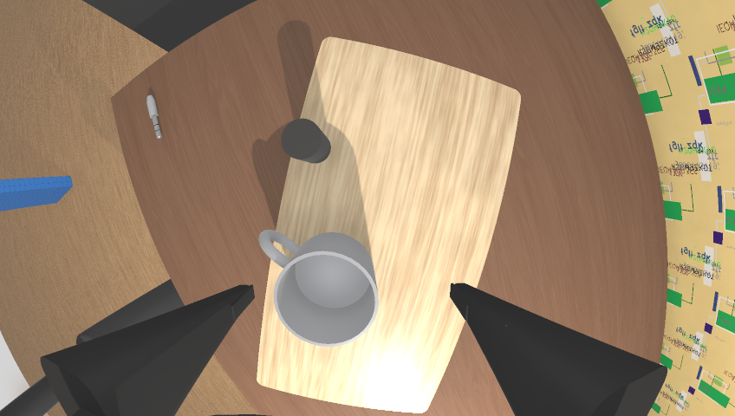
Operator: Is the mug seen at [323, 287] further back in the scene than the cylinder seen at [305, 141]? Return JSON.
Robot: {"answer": true}
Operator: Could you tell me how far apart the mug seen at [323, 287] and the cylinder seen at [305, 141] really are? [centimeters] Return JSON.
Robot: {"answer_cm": 16.3}
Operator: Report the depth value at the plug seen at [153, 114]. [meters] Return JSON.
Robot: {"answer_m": 0.279}
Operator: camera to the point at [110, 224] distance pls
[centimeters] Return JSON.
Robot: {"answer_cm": 119.9}
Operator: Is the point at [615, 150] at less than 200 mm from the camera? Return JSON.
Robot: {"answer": false}
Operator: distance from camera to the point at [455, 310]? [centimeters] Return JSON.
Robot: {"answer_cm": 32.3}
